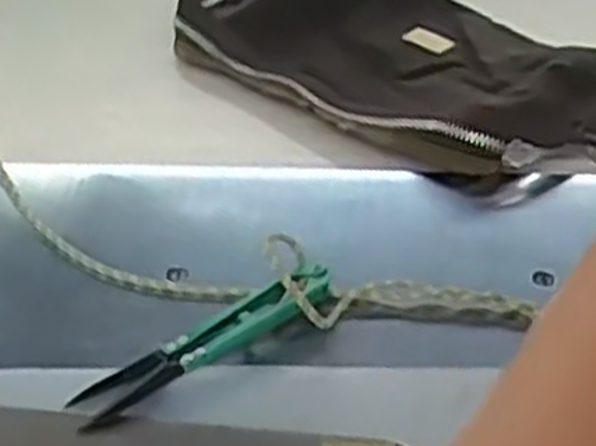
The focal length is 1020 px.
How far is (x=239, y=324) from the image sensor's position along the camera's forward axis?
1.245ft

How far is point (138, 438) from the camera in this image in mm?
353

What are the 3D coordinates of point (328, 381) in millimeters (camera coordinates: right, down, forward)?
(11, 58, 377)

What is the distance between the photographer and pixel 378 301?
403 millimetres

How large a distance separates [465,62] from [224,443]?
0.285m

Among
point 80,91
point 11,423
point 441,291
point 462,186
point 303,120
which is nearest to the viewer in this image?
point 11,423

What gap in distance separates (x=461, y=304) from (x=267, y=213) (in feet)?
0.307

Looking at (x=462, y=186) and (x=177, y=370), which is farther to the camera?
(x=462, y=186)

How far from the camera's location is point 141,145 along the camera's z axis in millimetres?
552

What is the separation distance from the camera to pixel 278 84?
0.535m

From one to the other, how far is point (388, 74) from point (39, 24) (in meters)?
0.207

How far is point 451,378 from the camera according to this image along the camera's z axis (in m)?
0.376

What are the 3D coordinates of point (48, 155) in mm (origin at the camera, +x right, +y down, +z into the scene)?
(-135, -37, 567)

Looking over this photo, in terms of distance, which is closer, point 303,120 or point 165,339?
point 165,339

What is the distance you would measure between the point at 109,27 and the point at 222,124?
11.2 cm

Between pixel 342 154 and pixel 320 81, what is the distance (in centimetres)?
7.0

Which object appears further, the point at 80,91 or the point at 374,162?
the point at 80,91

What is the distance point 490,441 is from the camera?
290 mm

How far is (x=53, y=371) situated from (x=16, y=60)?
0.268 metres

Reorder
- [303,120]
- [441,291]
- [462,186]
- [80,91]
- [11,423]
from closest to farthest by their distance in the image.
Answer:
[11,423] < [441,291] < [462,186] < [303,120] < [80,91]

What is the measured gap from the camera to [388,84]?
547mm

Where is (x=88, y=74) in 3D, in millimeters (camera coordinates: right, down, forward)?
(-115, -82, 578)

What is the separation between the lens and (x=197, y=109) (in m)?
0.546
